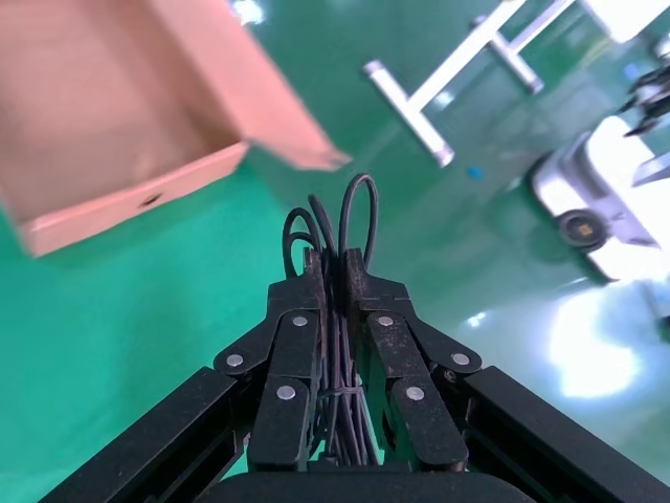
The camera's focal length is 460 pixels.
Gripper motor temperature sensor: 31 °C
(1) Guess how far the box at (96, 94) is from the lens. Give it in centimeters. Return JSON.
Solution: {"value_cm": 38.0}
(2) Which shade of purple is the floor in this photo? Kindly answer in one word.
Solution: Green
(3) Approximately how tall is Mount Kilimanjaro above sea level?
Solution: About 5,895 metres
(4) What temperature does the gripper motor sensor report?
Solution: 31 °C
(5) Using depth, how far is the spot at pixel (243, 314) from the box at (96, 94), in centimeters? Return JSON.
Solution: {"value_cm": 22.9}
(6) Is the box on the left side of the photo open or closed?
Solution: The box is open.
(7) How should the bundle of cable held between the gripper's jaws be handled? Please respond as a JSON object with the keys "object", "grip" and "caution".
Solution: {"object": "cable bundle", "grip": "gentle but secure, around the gathered middle", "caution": "avoid pinching, kinking or snagging the loops"}
